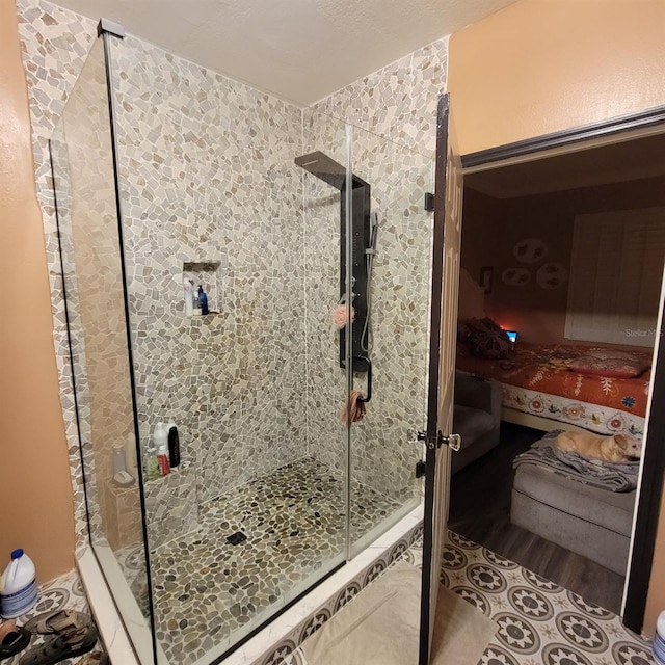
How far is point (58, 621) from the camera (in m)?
1.452
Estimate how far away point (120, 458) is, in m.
1.431
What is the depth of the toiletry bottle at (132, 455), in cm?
128.0
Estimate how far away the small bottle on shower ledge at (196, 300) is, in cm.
205.1
